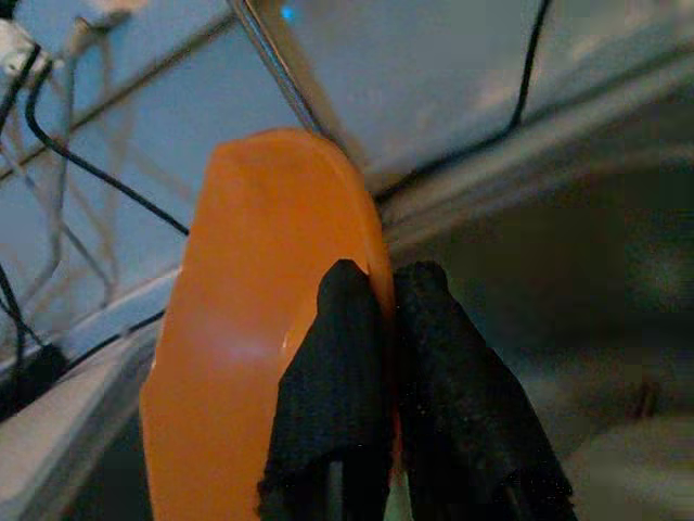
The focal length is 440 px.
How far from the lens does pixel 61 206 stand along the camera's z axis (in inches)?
15.95

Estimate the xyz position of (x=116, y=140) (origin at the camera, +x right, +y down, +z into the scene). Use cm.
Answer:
(-20.7, -10.4, 38.6)

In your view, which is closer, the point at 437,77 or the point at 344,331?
the point at 344,331

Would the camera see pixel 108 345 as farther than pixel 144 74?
Yes

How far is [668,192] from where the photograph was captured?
26.0 centimetres

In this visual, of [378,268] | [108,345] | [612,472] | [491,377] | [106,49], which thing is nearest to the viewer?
[491,377]

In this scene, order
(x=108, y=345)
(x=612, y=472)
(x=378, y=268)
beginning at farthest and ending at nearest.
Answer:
(x=108, y=345), (x=612, y=472), (x=378, y=268)

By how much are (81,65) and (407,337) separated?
0.378m

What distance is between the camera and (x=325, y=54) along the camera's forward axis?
357 millimetres

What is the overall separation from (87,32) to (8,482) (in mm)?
342

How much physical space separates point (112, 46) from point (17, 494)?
0.336 meters

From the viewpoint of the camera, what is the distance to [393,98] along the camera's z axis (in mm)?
376

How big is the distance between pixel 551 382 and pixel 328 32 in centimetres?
33.9

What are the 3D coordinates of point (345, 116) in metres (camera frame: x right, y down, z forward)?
(-0.003, -0.124, 0.383)

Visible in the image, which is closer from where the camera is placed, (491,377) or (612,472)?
(491,377)

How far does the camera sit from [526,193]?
1.000 ft

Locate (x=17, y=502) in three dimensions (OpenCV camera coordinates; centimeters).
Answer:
(-22.7, 16.8, 29.8)

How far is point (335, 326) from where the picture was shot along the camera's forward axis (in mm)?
69

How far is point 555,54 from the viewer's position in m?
0.352

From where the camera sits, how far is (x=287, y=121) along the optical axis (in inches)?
14.66

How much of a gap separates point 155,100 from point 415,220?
0.244m

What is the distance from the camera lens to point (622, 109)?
0.320 m
